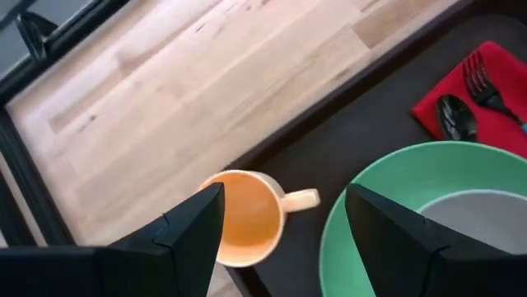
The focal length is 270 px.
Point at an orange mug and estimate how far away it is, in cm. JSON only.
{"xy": [243, 216], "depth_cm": 25.8}
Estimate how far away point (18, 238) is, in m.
0.363
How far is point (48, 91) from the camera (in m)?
0.396
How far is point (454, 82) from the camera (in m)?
0.293
